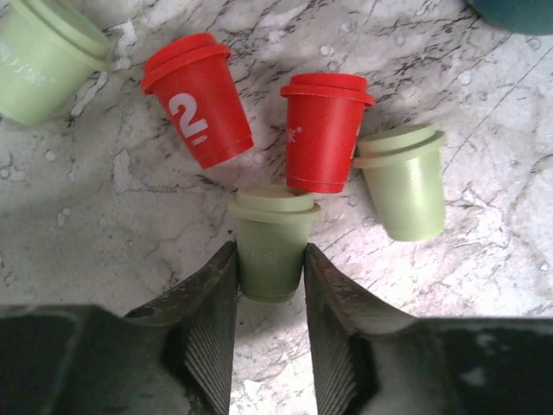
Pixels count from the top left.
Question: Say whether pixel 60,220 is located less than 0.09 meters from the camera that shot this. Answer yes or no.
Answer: No.

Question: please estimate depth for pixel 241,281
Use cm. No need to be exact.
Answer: Roughly 14 centimeters.

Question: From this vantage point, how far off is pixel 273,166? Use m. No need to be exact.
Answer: Roughly 0.15 meters.

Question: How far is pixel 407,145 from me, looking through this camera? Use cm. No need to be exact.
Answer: Roughly 12 centimeters.

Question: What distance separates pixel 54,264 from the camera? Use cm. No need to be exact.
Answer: Roughly 15 centimeters.

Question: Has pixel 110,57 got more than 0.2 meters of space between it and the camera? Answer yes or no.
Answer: No.

